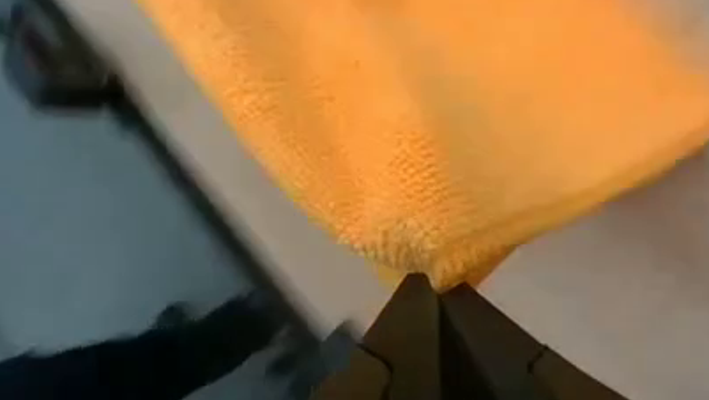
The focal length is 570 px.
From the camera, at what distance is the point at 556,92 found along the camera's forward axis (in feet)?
0.689

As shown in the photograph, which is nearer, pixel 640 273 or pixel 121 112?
pixel 640 273

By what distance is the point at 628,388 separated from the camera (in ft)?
0.732

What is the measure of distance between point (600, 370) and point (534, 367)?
0.609ft

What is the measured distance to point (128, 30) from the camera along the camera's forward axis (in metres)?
0.370

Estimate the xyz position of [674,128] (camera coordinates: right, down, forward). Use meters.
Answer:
(0.115, -0.026, 0.199)

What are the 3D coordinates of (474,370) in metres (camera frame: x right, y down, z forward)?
(0.015, 0.022, 0.072)

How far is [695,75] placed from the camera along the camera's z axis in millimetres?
202

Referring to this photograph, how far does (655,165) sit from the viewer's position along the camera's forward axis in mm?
198

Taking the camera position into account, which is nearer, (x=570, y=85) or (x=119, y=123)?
(x=570, y=85)

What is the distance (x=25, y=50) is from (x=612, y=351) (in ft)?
1.145

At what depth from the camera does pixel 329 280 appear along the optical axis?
0.299 meters

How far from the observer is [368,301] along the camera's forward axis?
0.287 metres

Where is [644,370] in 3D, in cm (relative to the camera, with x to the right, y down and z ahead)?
(11.5, 6.7, 21.9)

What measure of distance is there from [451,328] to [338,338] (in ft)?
0.728

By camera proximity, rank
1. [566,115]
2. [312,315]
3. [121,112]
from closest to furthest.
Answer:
1. [566,115]
2. [312,315]
3. [121,112]

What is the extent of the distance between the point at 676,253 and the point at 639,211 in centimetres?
2.1

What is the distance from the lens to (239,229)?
330 millimetres

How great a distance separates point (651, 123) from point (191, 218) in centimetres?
25.7

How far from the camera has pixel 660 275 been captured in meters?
0.214

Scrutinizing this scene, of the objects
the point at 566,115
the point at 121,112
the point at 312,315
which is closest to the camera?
the point at 566,115

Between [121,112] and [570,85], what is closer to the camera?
[570,85]

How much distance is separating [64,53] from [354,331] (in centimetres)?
24.4
